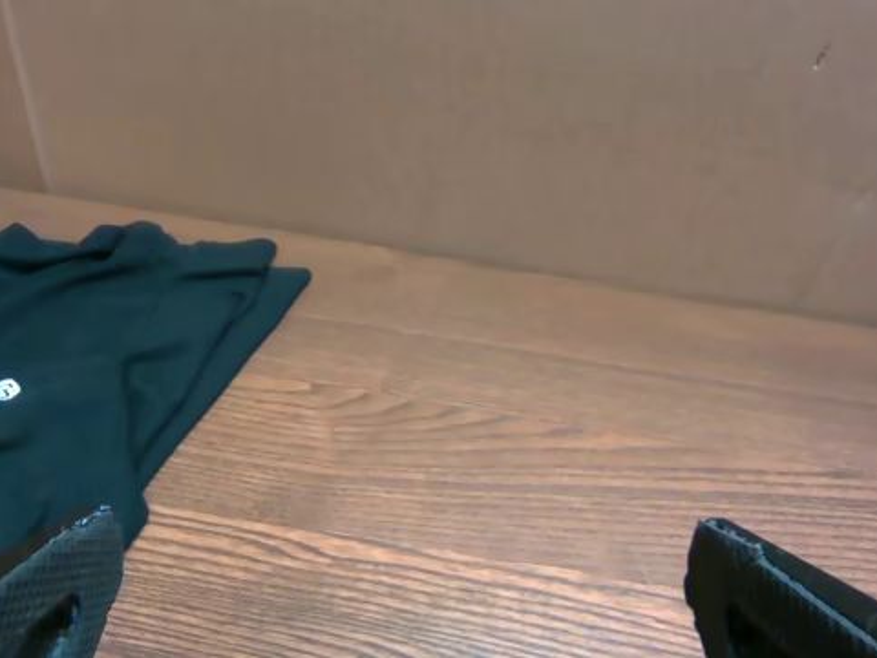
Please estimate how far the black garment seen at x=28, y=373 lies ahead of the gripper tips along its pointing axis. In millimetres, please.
238 mm along the approach axis.
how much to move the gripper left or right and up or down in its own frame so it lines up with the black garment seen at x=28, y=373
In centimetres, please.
You'd move 23.1 cm left and 10.9 cm down.
